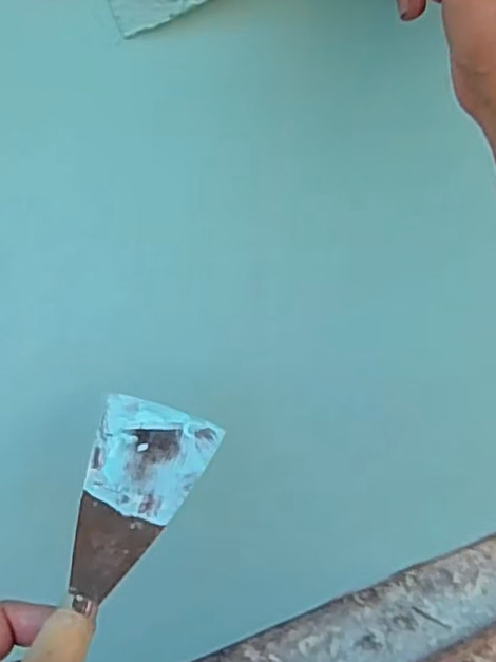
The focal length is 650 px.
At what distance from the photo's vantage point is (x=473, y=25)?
0.262 meters

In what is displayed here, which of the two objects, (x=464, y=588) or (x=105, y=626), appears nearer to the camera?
(x=105, y=626)

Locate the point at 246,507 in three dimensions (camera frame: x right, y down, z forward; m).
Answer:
(-0.003, 0.225, 0.858)

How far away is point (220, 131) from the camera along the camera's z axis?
32.02 inches

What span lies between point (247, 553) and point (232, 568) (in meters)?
0.025

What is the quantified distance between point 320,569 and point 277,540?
66 millimetres

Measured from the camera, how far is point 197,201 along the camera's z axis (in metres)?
0.858

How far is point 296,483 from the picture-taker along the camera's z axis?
0.872 meters

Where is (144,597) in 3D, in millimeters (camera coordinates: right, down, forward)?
(-125, 316, 797)

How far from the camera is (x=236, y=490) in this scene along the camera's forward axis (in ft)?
2.830

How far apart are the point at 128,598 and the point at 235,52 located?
0.658 meters

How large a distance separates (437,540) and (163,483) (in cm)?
64.7

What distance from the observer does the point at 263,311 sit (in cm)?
89.4

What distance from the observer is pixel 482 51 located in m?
0.266

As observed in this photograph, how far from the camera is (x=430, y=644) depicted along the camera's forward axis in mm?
832

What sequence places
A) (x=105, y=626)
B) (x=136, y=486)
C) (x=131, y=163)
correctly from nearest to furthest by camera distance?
(x=136, y=486)
(x=105, y=626)
(x=131, y=163)

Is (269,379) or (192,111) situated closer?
(192,111)

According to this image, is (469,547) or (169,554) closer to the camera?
(169,554)

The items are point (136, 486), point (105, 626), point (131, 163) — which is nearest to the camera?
point (136, 486)

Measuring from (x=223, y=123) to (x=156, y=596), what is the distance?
581 millimetres

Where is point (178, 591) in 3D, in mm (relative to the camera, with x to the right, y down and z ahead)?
(-85, 315, 813)

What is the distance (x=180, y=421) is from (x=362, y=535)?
56.8 centimetres

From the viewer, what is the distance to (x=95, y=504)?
1.106ft
